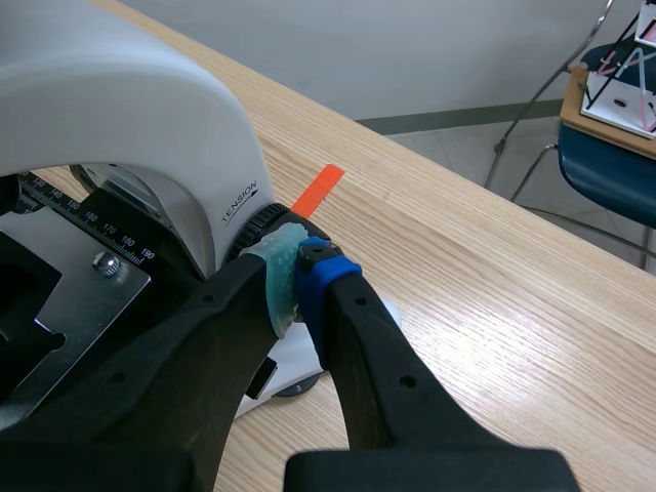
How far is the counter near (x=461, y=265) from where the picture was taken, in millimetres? ~371 mm
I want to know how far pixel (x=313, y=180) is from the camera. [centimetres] ~40.7 cm
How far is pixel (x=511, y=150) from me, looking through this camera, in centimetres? ~147.1 cm
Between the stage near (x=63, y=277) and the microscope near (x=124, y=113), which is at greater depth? The stage
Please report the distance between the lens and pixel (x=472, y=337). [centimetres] ~34.0 cm
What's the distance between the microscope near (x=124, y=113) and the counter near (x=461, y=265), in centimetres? ~31.8 cm
